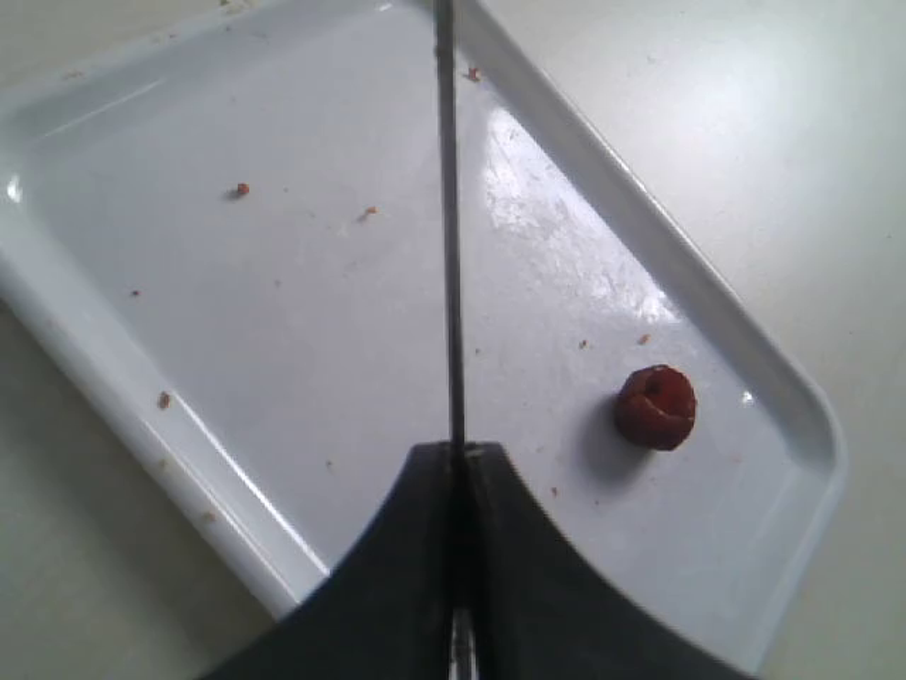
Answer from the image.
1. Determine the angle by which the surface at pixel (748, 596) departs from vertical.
78 deg.
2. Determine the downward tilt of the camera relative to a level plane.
59 deg.
